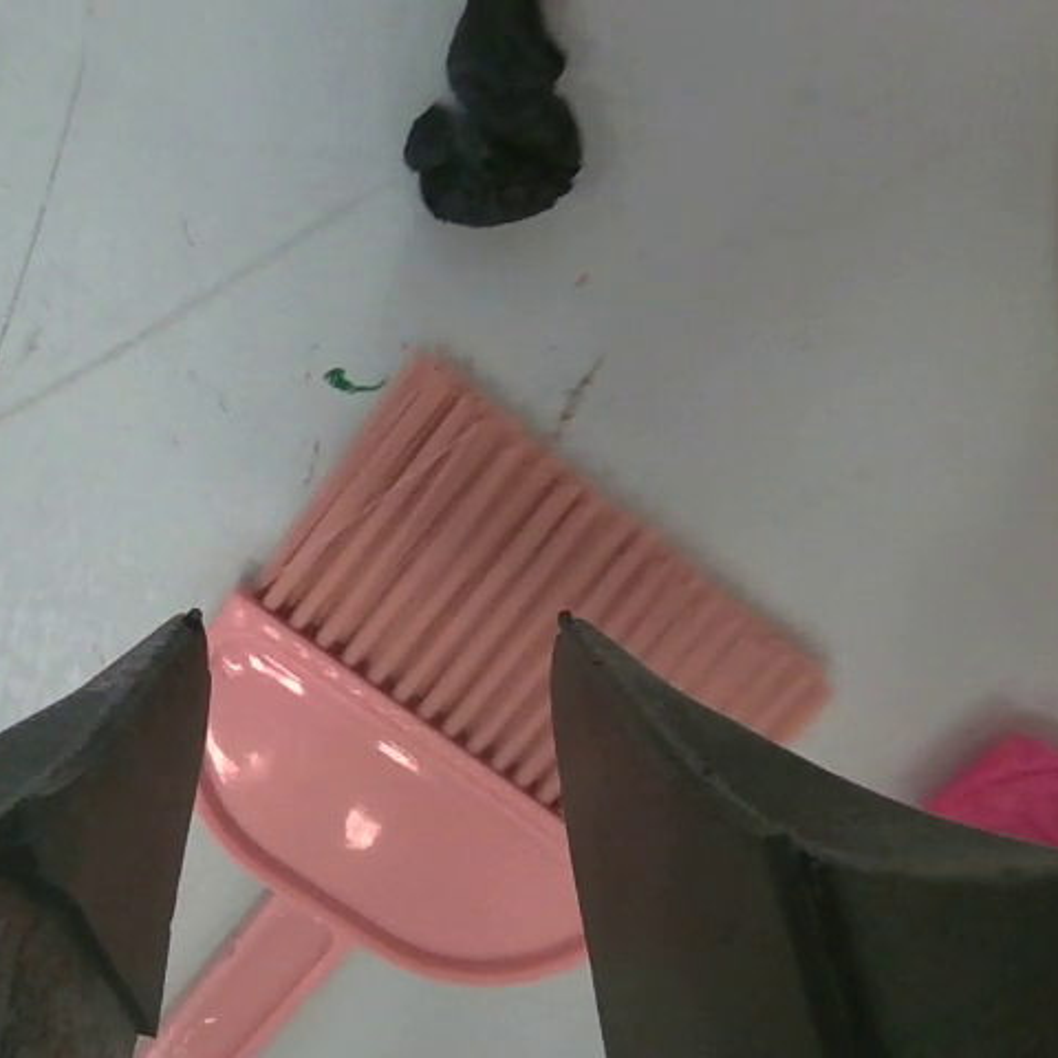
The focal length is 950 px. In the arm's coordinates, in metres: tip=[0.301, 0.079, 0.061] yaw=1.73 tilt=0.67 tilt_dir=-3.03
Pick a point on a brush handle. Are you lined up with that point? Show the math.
Brush handle: at (287, 948)
Spot straight below the gripper: (370, 551)
Offset right in the picture ≈ -0.019 m
Offset up in the picture ≈ -0.097 m
Picture right, in the arm's axes = (cos(yaw), sin(yaw)) = (cos(1.73), sin(1.73)) = (-0.159, 0.987)
Picture up, in the arm's axes = (-sin(yaw), cos(yaw)) = (-0.987, -0.159)
Move = offset right × picture right + offset up × picture up = -0.019 × (-0.159, 0.987) + (-0.097) × (-0.987, -0.159) = (0.099, -0.003) m
Goal = tip + move = (0.301, 0.079) + (0.099, -0.003) = (0.400, 0.076) m
Distance to move = √(0.099² + (-0.003)²) = 0.099 m
Lined up (within 0.02 m)? 0.099 ≥ 0.02, so no
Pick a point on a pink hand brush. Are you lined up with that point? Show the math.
Pink hand brush: at (378, 781)
Spot straight below the gripper: (370, 551)
Offset right in the picture ≈ 0.002 m
Offset up in the picture ≈ -0.054 m
Picture right, in the arm's axes = (cos(yaw), sin(yaw)) = (cos(1.73), sin(1.73)) = (-0.159, 0.987)
Picture up, in the arm's axes = (-sin(yaw), cos(yaw)) = (-0.987, -0.159)
Move = offset right × picture right + offset up × picture up = 0.002 × (-0.159, 0.987) + (-0.054) × (-0.987, -0.159) = (0.053, 0.011) m
Goal = tip + move = (0.301, 0.079) + (0.053, 0.011) = (0.354, 0.090) m
Distance to move = √(0.053² + 0.011²) = 0.054 m
Lined up (within 0.02 m)? 0.054 ≥ 0.02, so no
